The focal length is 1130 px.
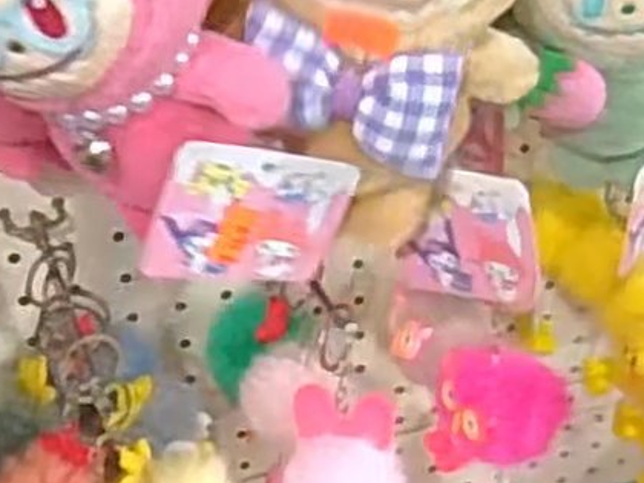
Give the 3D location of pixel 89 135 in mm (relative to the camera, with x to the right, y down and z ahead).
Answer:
(-66, -30, 324)

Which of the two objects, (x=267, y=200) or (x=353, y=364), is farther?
(x=353, y=364)

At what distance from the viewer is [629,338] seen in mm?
524

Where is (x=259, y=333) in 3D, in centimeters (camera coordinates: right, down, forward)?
(-3.0, 4.5, 55.1)

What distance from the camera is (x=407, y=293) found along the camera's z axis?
54.6 cm

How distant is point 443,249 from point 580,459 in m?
0.413

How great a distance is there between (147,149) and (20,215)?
209 mm

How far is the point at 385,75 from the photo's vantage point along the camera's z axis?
33.6cm

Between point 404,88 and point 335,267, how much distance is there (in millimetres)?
274

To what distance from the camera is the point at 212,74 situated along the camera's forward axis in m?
0.322

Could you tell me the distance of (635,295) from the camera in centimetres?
53.2

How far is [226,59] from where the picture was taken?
1.063 feet

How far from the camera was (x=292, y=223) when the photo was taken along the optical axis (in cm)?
37.1

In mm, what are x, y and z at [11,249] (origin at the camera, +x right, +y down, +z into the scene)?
(-143, 4, 527)

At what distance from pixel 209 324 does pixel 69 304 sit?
121 mm

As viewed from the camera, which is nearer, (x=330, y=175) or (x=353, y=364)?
(x=330, y=175)

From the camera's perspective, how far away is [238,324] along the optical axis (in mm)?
560

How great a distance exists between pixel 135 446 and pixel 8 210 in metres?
0.124

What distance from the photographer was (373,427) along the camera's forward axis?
1.599ft

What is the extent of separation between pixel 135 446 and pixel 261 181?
18.2 centimetres
